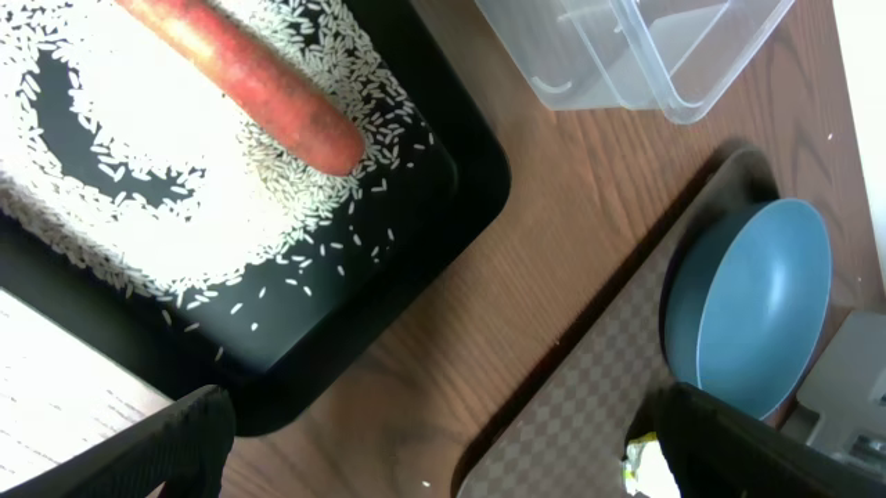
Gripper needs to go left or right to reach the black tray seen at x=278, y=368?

left

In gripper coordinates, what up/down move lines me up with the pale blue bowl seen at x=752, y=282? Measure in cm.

14.3 centimetres down

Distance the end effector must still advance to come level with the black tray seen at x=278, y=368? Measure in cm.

11.0 centimetres

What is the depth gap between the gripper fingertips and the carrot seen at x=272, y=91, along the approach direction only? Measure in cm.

12.5 centimetres

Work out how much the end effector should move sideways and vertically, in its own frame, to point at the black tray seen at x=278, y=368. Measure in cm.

8.6 centimetres left, 8.4 centimetres down

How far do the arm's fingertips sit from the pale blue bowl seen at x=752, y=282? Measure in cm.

44.1 centimetres

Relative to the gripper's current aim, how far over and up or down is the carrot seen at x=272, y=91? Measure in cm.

7.2 centimetres left, 4.9 centimetres up

